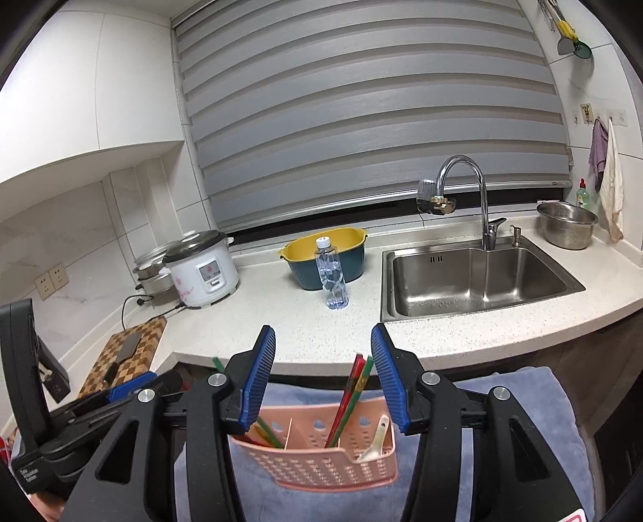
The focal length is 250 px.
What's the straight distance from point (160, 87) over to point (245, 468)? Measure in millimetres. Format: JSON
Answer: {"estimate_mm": 1358}
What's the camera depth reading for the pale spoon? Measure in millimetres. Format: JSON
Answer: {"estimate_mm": 250}
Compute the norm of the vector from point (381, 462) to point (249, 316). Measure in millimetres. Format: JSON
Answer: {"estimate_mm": 558}
